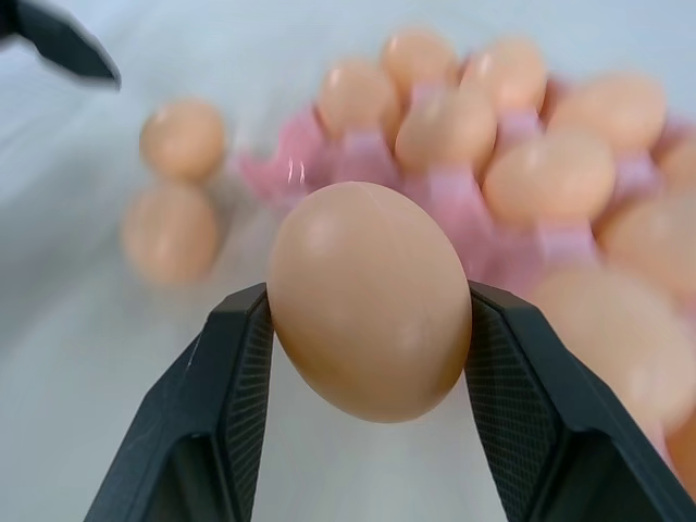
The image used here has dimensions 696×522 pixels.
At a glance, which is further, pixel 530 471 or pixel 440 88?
pixel 440 88

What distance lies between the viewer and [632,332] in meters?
0.11

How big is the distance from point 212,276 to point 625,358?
17.0 cm

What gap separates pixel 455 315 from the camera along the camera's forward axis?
0.272 ft

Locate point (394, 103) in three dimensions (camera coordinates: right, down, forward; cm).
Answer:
(2.4, -7.4, 20.2)

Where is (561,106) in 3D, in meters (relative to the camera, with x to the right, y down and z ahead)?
(0.095, -0.067, 0.185)

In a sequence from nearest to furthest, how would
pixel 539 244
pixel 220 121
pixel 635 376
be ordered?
pixel 635 376
pixel 539 244
pixel 220 121

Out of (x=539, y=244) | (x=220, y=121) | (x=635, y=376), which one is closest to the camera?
(x=635, y=376)

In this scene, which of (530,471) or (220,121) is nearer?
(530,471)

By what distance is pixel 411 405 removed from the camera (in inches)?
3.23

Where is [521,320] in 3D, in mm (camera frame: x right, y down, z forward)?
(31, 10, 74)

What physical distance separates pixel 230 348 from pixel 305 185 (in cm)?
13.7

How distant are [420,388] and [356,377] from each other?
0.01 m

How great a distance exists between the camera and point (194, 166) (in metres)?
0.21

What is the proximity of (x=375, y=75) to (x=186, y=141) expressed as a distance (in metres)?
0.10

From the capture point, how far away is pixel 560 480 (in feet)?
0.20

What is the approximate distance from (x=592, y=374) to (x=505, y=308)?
1.7 cm

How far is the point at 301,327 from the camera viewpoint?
0.08 m

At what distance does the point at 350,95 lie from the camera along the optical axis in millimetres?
193

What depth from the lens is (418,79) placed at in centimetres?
20.9

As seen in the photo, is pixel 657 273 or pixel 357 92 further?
pixel 357 92

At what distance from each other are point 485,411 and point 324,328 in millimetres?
34

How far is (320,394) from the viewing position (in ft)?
0.29
